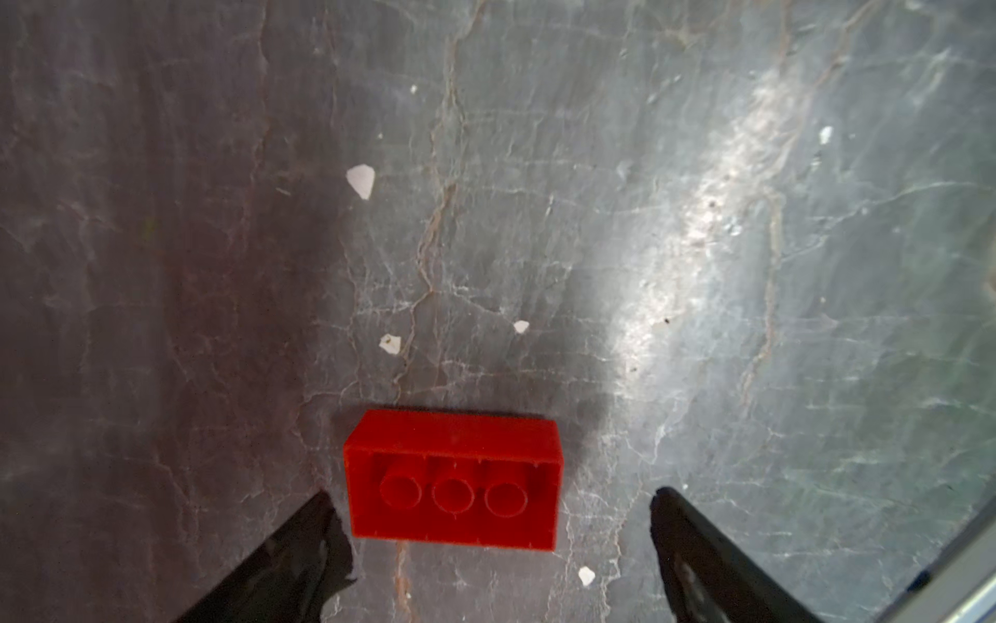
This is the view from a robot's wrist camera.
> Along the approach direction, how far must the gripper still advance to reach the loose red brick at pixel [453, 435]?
1.8 centimetres
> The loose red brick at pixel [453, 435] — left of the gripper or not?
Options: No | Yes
Yes
